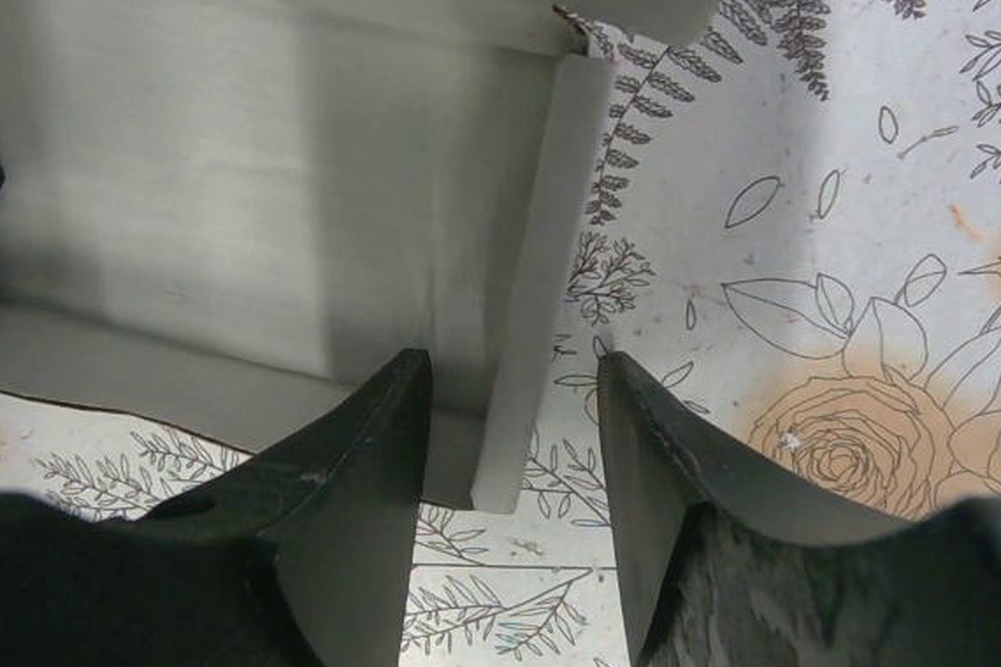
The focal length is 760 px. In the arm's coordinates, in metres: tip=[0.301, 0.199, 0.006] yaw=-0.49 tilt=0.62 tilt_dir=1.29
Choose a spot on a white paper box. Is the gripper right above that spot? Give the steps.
White paper box: pixel (243, 41)
Spot straight below the gripper: (512, 370)
Offset right in the picture ~ -0.050 m
Offset up in the picture ~ 0.063 m
Picture right, in the arm's axes = (cos(yaw), sin(yaw)) = (cos(-0.49), sin(-0.49)) = (0.882, -0.471)
Picture up, in the arm's axes = (-sin(yaw), cos(yaw)) = (0.471, 0.882)
Move = offset right * picture right + offset up * picture up = -0.050 * (0.882, -0.471) + 0.063 * (0.471, 0.882) = (-0.014, 0.079) m
New position = tip + move = (0.301, 0.199) + (-0.014, 0.079) = (0.287, 0.278) m
Length of the move = sqrt((-0.014)**2 + 0.079**2) = 0.080 m
Lined up (within 0.02 m)? 0.080 >= 0.02, so no
